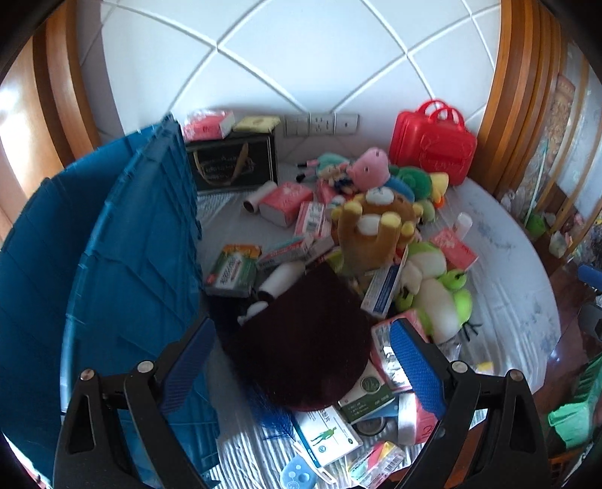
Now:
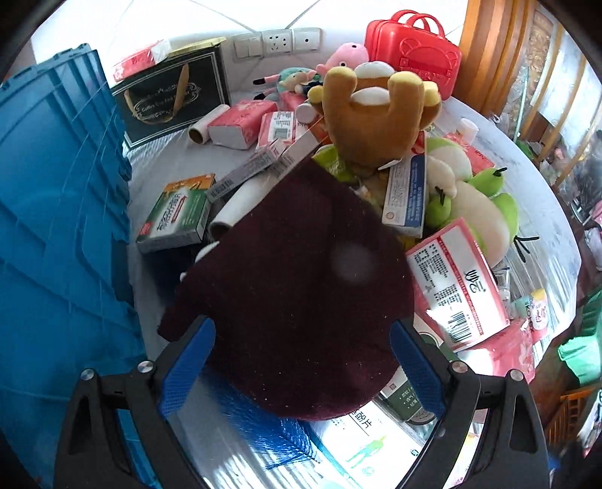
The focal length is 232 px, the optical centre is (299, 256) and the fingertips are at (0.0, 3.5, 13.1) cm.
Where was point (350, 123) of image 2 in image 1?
[352, 242]
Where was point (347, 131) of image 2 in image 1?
[350, 246]
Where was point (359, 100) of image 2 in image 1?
[360, 228]
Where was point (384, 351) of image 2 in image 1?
[344, 379]
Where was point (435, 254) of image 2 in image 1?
[387, 331]
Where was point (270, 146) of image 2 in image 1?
[303, 240]
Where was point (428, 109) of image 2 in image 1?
[404, 238]
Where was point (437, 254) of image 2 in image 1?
[388, 331]
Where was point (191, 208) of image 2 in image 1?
[244, 272]
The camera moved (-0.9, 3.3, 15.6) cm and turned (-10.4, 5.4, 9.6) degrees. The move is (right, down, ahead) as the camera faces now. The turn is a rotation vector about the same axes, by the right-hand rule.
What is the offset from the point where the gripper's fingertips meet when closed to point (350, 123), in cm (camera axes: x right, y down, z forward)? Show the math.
Same point in image 1: (352, 242)
Lens distortion: too large to triangulate
Estimated depth ≈ 18.5 cm
Right of the camera ≈ 4.7 cm
Down from the camera ≈ -12.2 cm
From the fingertips = (right, down, depth) - fingertips = (4.7, -12.2, 18.5) - (0.0, 3.5, 13.1) = (4.7, -15.7, 5.4) cm
Would closing now pinch that exact spot? no
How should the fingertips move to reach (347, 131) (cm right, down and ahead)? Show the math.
Same point in image 1: (350, 246)
Lens distortion: too large to triangulate
Estimated depth ≈ 19.2 cm
Right of the camera ≈ 4.6 cm
Down from the camera ≈ -11.8 cm
From the fingertips = (right, down, depth) - fingertips = (4.6, -11.8, 19.2) - (0.0, 3.5, 13.1) = (4.6, -15.3, 6.1) cm
Would closing now pinch that exact spot? no
